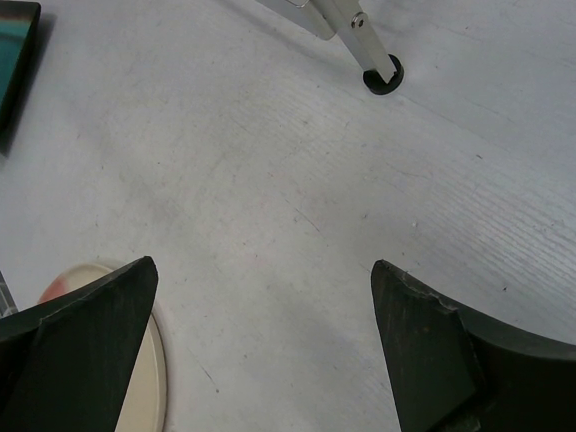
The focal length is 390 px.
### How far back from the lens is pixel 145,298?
0.137 metres, roughly.

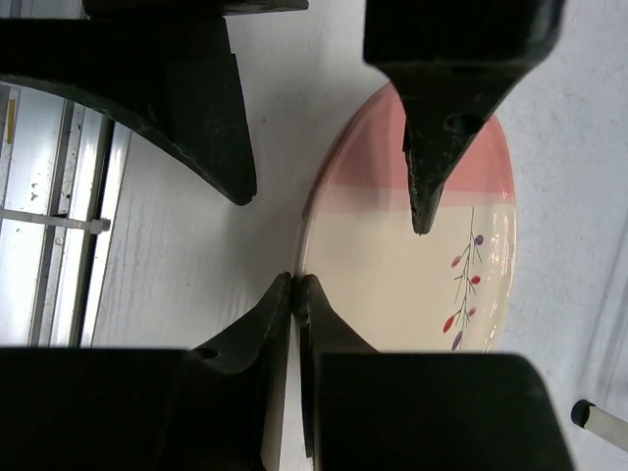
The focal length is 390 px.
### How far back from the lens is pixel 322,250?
0.154 metres, roughly.

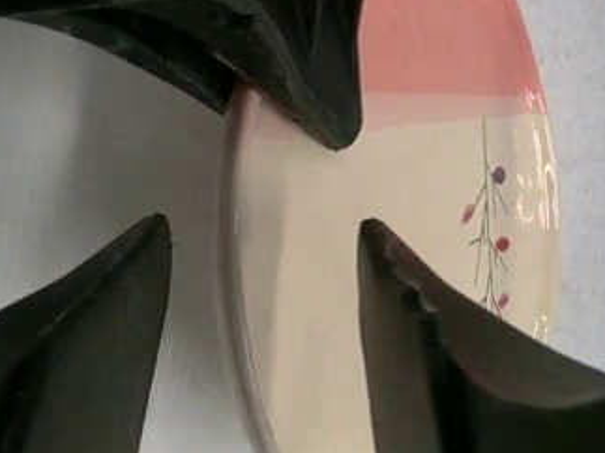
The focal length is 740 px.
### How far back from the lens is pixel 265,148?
0.171 metres, roughly.

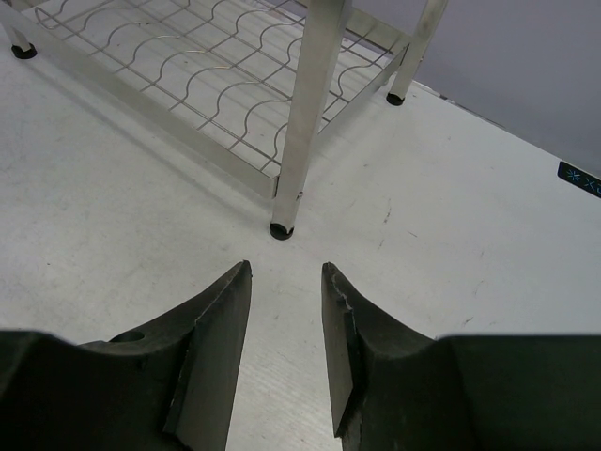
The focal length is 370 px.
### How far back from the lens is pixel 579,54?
0.428 metres, roughly.

